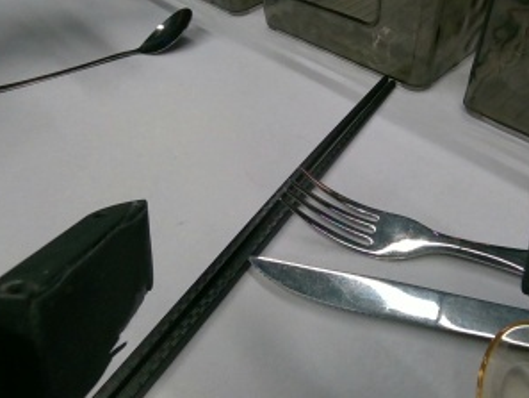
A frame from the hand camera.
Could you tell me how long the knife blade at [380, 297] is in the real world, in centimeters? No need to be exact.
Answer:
9 centimeters
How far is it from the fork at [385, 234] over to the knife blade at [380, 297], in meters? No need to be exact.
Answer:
0.03 meters
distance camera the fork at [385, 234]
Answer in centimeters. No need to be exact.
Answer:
16 centimeters
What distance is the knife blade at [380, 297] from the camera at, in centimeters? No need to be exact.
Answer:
15 centimeters
